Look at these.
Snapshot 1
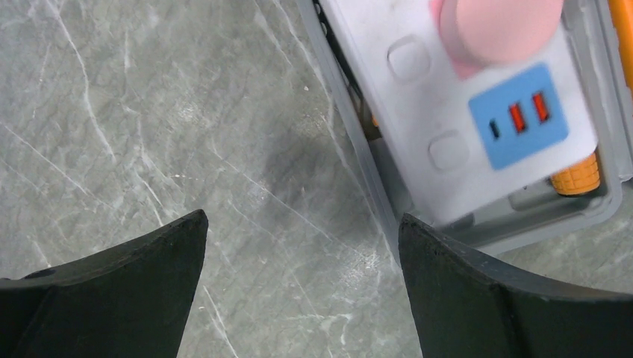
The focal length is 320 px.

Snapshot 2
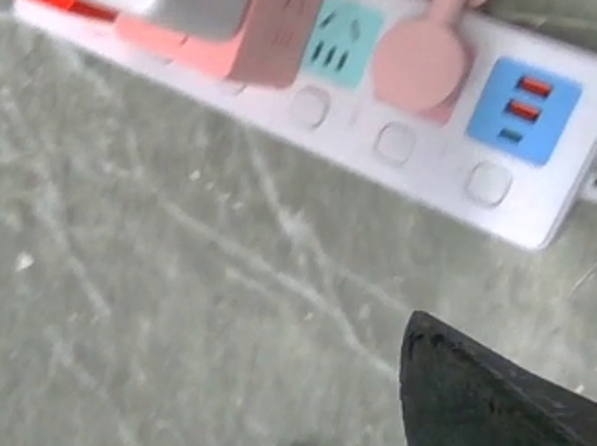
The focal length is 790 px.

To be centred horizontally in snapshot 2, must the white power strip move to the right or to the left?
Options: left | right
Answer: left
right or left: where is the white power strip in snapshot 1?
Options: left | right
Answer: right
